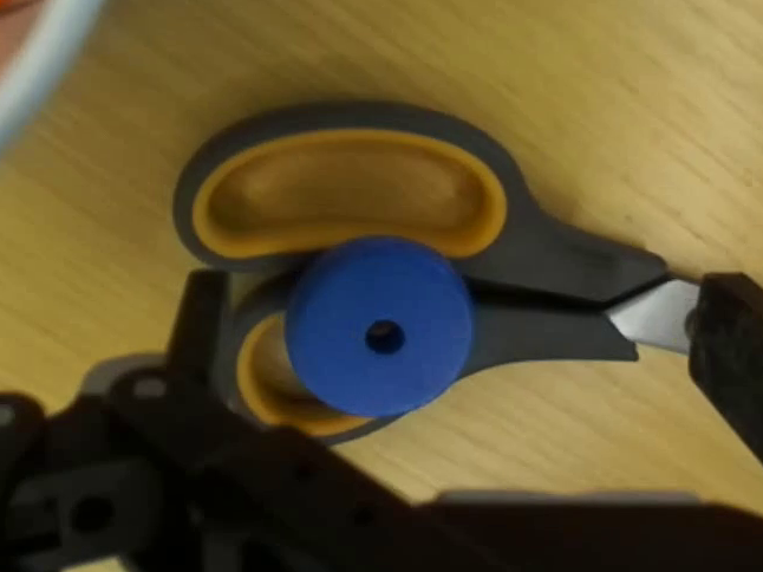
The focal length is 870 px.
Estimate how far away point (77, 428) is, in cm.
11.4
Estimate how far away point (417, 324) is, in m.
0.163
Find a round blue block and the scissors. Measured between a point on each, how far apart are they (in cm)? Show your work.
Round blue block: pixel (379, 303), depth: about 16.2 cm
Scissors: pixel (353, 196), depth: about 18.1 cm
Difference across the image: about 2.0 cm
Depth difference = 18.1 - 16.2 = 1.9 cm
Straight-line distance = sqrt(difference across the image^2 + depth difference^2) = sqrt(2.0^2 + 1.9^2) = 2.8 cm
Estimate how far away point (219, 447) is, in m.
0.098
